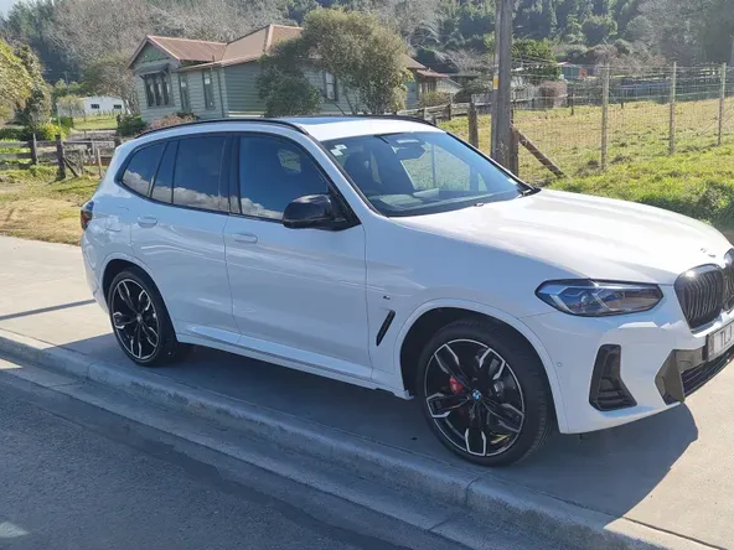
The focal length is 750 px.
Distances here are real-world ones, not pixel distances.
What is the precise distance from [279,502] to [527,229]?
193cm

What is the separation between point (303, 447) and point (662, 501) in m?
2.08

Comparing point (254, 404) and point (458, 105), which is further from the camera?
point (458, 105)

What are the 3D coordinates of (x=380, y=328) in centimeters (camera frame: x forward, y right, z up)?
(409, 7, -29)

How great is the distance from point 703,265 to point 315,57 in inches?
1269

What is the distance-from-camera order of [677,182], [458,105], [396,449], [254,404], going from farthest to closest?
[458,105] > [677,182] > [254,404] > [396,449]

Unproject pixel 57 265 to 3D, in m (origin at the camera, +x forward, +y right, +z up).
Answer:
(10.29, -4.12, 0.12)

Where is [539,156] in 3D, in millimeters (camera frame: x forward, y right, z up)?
(12504, 2925, 2002)

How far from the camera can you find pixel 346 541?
354 centimetres

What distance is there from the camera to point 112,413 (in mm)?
5409

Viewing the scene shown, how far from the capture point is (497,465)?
384 cm

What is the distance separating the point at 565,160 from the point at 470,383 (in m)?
11.8

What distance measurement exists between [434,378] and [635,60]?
72.8m

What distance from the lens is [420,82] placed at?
5090 centimetres

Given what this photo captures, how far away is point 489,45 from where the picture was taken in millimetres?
78403

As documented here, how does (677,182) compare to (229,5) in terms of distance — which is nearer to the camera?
(677,182)

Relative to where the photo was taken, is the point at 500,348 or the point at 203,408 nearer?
the point at 500,348

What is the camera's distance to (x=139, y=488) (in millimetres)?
4216

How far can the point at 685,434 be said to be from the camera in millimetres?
4083

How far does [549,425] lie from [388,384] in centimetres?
95

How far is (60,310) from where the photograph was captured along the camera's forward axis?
7902mm

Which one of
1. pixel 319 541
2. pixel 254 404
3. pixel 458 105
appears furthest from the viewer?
pixel 458 105

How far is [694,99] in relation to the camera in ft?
73.9
